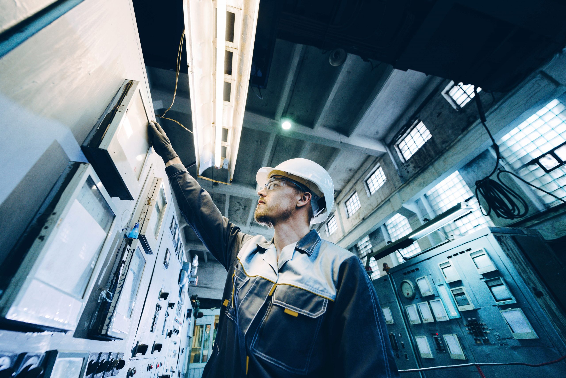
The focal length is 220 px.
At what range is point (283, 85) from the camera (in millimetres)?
5387

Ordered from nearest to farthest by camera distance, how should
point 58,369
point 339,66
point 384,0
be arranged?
point 58,369 < point 384,0 < point 339,66

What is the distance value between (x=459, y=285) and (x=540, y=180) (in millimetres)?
2277

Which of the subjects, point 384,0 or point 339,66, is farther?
point 339,66

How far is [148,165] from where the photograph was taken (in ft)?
6.67

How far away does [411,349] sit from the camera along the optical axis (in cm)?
389

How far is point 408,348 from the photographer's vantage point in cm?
395

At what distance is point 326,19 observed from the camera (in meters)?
3.48

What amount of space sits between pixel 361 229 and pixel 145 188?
6831 millimetres

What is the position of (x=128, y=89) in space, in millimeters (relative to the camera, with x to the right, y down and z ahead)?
(-1018, -657, 1453)

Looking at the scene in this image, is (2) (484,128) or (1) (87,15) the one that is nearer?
(1) (87,15)

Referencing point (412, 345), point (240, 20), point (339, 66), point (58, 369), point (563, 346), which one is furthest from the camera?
point (339, 66)

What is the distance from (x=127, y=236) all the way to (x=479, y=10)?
520 cm

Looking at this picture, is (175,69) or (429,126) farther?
(429,126)

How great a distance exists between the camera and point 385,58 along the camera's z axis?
12.7ft

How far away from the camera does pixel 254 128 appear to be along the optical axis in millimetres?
5719

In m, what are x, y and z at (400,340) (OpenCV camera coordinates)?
(2.19, 2.84, 4.13)

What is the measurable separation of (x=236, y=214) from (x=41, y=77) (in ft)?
30.1

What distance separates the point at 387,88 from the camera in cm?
573

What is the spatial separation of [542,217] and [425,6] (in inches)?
151

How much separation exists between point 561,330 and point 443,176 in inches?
129

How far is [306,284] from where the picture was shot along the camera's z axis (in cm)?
118

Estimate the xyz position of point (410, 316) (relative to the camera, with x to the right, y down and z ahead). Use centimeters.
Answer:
(232, 231, 399)
